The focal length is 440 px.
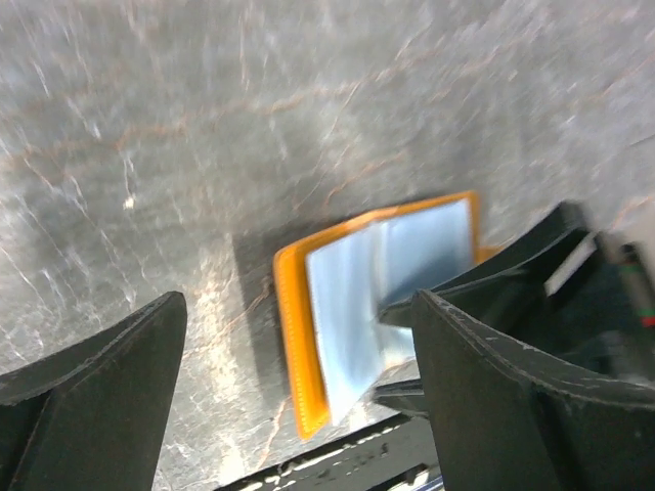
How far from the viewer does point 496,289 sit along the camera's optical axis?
0.792 ft

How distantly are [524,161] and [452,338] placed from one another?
26.8cm

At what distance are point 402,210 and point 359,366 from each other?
0.098m

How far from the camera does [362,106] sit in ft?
0.828

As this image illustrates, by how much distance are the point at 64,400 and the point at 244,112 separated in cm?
17.1

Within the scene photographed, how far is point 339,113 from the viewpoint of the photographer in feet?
0.802

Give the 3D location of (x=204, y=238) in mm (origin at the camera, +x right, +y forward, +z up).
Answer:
(-61, 214, 3)

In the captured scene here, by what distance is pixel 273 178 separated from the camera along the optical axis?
0.752 feet

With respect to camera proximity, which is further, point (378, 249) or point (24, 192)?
point (378, 249)

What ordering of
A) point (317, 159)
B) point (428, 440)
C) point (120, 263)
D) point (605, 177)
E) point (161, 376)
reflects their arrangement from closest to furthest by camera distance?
point (161, 376) < point (120, 263) < point (317, 159) < point (428, 440) < point (605, 177)

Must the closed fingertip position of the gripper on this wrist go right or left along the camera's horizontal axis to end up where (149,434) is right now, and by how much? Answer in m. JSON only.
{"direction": "left", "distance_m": 0.035}

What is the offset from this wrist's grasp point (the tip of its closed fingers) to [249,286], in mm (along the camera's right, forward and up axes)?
(-31, 82, -3)

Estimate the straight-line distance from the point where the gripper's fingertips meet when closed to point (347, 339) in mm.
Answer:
113

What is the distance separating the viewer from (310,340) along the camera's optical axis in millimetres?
237

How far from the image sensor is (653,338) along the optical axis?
0.172 meters

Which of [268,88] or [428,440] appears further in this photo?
[428,440]

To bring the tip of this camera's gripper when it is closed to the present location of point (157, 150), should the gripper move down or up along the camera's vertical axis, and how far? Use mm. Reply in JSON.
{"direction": "up", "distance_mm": 62}

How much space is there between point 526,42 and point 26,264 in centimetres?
33.7

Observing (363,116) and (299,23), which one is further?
(363,116)

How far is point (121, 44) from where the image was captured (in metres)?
0.182

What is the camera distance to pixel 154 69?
19.1cm

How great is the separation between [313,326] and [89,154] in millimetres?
136

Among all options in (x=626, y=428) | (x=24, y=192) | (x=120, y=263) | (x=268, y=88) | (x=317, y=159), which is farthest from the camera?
(x=317, y=159)

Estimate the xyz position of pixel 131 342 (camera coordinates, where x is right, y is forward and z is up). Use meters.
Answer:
(-0.045, 0.098, -0.022)

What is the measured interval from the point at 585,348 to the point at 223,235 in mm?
170

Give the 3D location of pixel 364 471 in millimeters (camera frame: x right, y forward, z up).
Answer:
(25, 296, -151)

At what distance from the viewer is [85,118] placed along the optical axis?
0.179 meters
